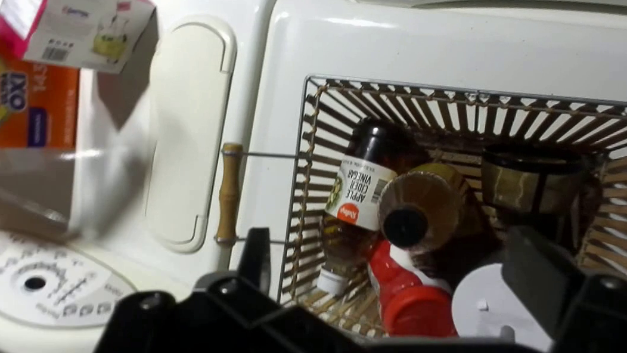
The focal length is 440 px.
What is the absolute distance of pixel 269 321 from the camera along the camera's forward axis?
9.4cm

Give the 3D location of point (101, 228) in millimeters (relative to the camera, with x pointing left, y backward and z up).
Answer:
(365, -743, -90)

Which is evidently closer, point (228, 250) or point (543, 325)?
point (543, 325)

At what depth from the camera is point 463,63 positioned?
1.558 feet

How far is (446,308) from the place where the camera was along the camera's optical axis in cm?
38.8

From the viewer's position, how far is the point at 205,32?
608mm

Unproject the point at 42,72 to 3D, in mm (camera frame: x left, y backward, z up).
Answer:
(420, -679, 161)

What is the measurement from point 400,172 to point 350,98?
3.79 inches

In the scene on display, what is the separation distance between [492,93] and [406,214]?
140 millimetres

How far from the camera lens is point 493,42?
18.21 inches

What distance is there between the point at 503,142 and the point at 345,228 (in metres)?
0.190

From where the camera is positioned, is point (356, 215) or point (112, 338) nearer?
point (112, 338)

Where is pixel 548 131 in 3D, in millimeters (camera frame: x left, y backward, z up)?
(-235, -445, 45)

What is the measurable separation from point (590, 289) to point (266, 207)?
499mm

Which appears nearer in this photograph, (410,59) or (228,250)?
(410,59)

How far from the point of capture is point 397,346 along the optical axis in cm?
9.6

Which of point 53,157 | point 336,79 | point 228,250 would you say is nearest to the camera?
point 336,79

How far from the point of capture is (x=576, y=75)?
0.432m

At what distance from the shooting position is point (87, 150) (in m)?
0.741

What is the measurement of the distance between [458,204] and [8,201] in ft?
2.825

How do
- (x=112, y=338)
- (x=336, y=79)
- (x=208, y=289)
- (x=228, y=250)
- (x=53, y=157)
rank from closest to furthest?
(x=112, y=338) < (x=208, y=289) < (x=336, y=79) < (x=228, y=250) < (x=53, y=157)

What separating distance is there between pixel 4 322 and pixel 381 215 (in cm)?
56.9

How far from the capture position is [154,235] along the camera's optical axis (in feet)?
2.261
